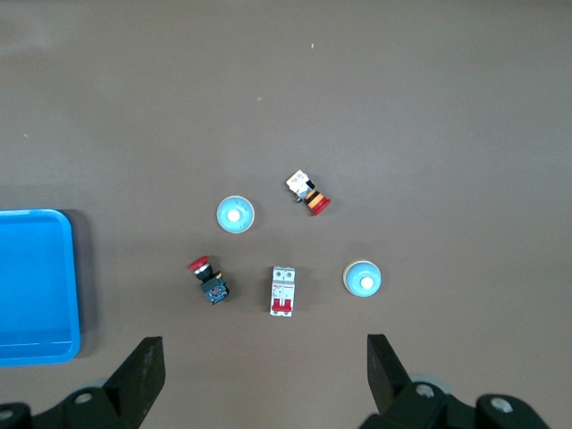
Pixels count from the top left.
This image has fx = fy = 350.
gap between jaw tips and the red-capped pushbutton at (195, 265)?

Approximately 434mm.

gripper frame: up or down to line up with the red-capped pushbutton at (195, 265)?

Down.

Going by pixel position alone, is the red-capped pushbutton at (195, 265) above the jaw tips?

Yes.

